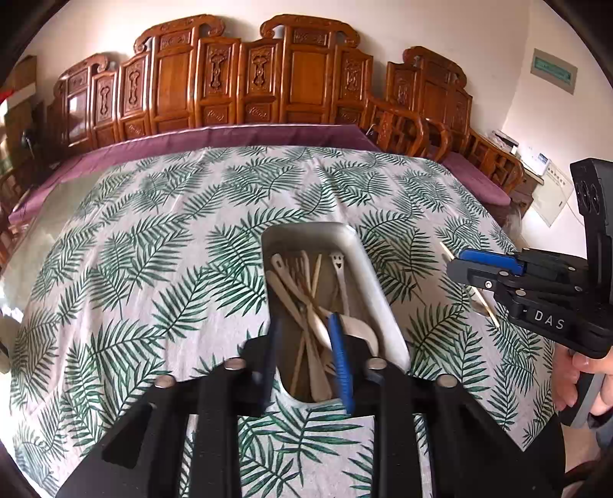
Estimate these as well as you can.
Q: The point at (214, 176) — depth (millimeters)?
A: 453 millimetres
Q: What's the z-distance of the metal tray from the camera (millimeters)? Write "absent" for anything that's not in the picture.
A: 256 millimetres
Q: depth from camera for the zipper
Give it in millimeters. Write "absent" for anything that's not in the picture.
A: absent
